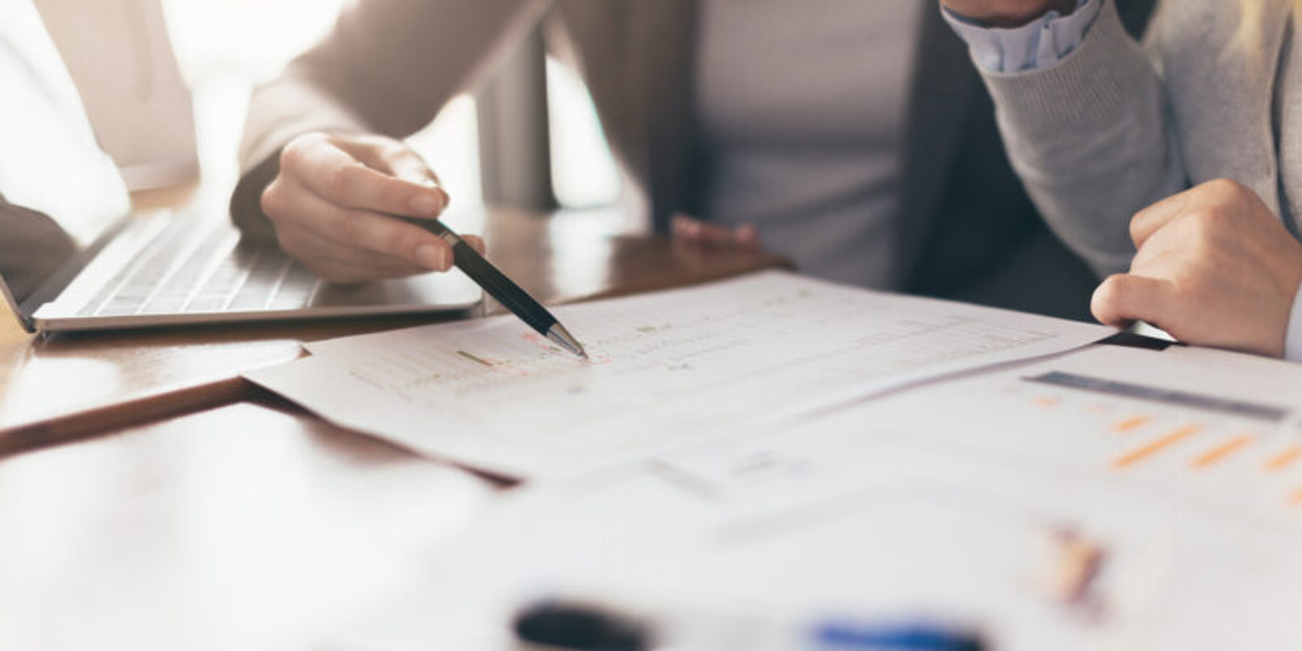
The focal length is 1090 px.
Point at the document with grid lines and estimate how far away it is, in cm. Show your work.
Position in the image: (651, 370)
Edges: (248, 376), (1107, 331)
Size in pixels = √((1107 − 248)² + (376 − 331)²) = 860 px
True size ≈ 33.2 cm
Depth = focal length × true size ÷ size in pixels = 1090 × 33.2 ÷ 860 = 42.1 cm
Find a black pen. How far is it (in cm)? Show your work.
Position in the image: (500, 285)
Edges: (389, 215), (586, 358)
Size in pixels = √((586 − 389)² + (358 − 215)²) = 243 px
True size ≈ 10.2 cm
Depth = focal length × true size ÷ size in pixels = 1090 × 10.2 ÷ 243 = 45.8 cm
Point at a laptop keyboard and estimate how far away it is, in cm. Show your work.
Position in the image: (204, 275)
Edges: (87, 303), (310, 272)
Size in pixels = √((310 − 87)² + (303 − 272)²) = 225 px
True size ≈ 11.7 cm
Depth = focal length × true size ÷ size in pixels = 1090 × 11.7 ÷ 225 = 56.7 cm
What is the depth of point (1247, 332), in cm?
44.0
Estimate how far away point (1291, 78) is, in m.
0.561
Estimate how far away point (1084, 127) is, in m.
0.610
